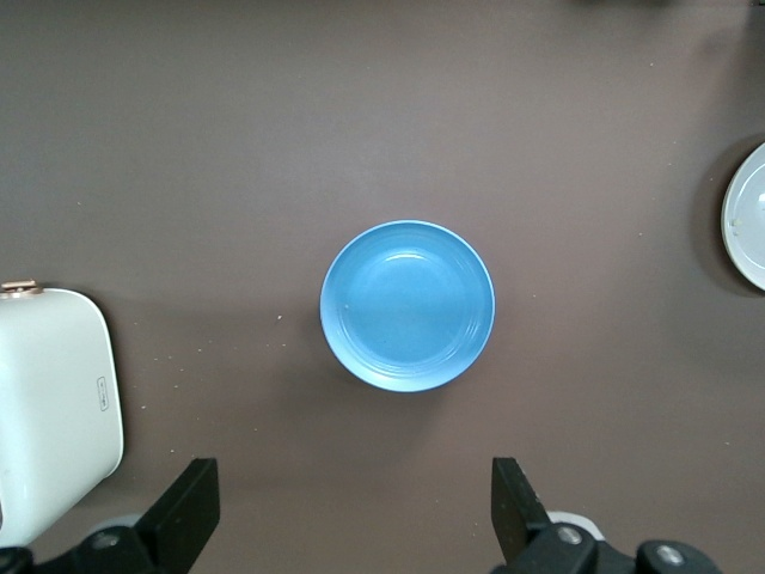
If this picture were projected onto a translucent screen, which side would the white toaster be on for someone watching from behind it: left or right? right
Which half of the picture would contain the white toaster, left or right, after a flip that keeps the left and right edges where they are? left
